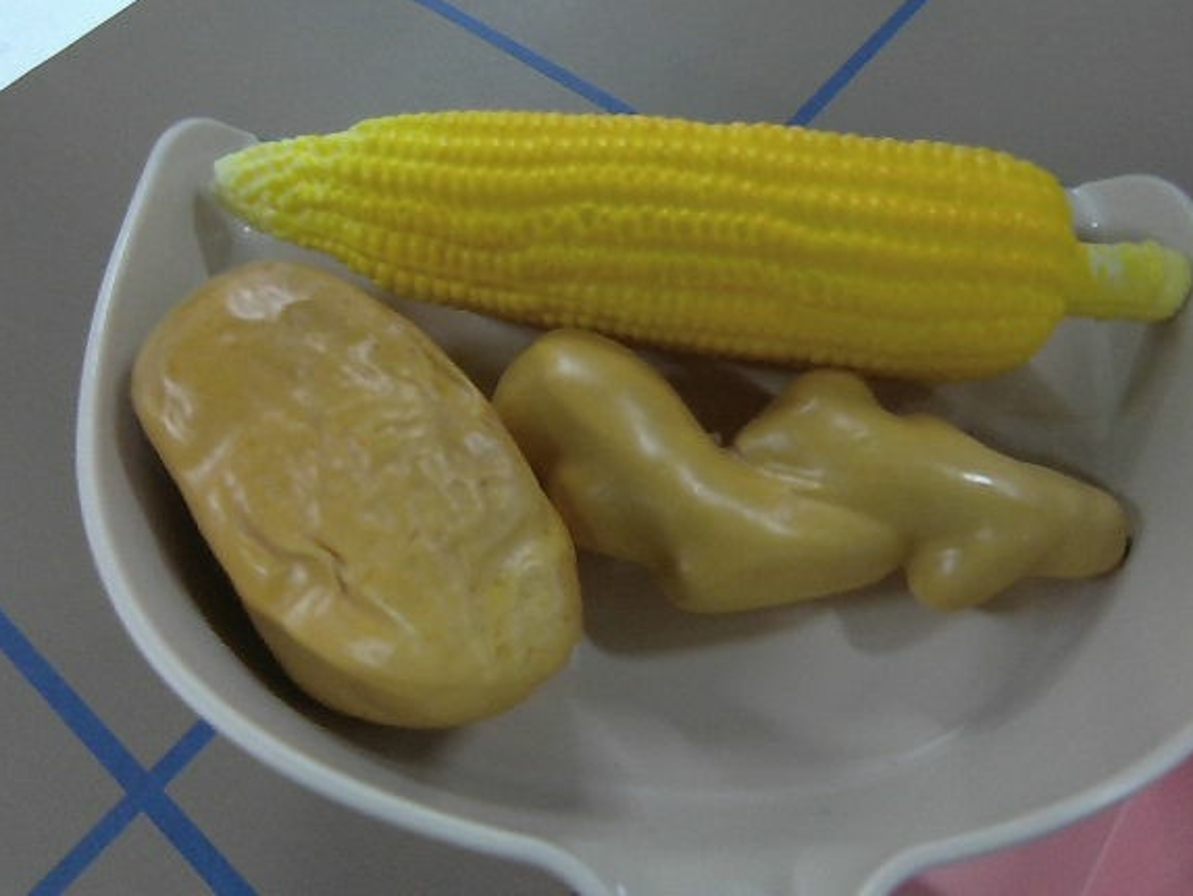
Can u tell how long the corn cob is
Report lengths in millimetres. 201
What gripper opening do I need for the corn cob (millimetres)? 43
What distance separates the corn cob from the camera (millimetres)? 178
